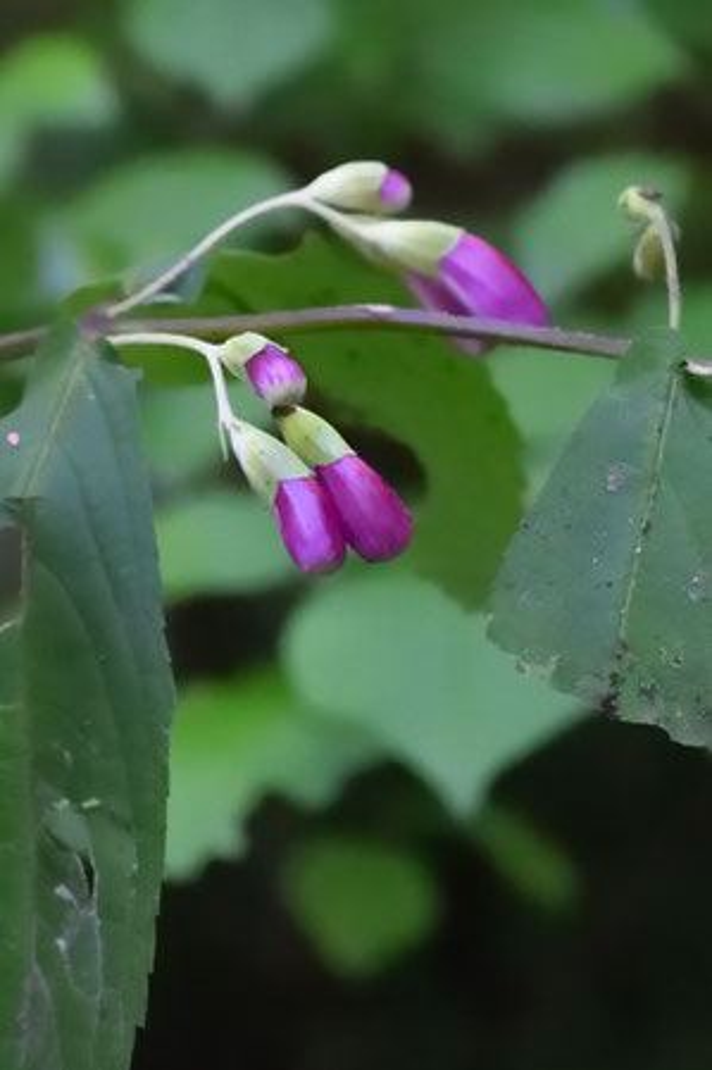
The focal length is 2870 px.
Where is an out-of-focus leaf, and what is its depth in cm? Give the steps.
Pixel: (403, 406)
Edge pixels: (294, 253), (503, 549)
Span in the image = √((503 - 294)² + (549 - 253)²) = 362 px
Actual span ≈ 4.8 cm
Distance from the camera = focal length · actual span / span in the image = 2870 · 4.8 / 362 = 38.1 cm
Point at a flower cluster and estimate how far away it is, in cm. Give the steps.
Pixel: (425, 251)
Edge pixels: (320, 177), (544, 325)
Span in the image = √((544 - 320)² + (325 - 177)²) = 268 px
Actual span ≈ 3.3 cm
Distance from the camera = focal length · actual span / span in the image = 2870 · 3.3 / 268 = 35.3 cm
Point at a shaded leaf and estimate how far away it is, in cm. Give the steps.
Pixel: (420, 682)
Edge pixels: (303, 608), (527, 751)
Span in the image = √((527 - 303)² + (751 - 608)²) = 266 px
Actual span ≈ 4.6 cm
Distance from the camera = focal length · actual span / span in the image = 2870 · 4.6 / 266 = 49.6 cm
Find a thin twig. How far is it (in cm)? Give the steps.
Pixel: (389, 325)
Edge pixels: (113, 325), (627, 339)
Span in the image = √((627 - 113)² + (339 - 325)²) = 514 px
Actual span ≈ 5.9 cm
Distance from the camera = focal length · actual span / span in the image = 2870 · 5.9 / 514 = 32.9 cm
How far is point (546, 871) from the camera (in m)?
0.616
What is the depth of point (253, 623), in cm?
64.5
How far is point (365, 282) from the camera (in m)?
0.380
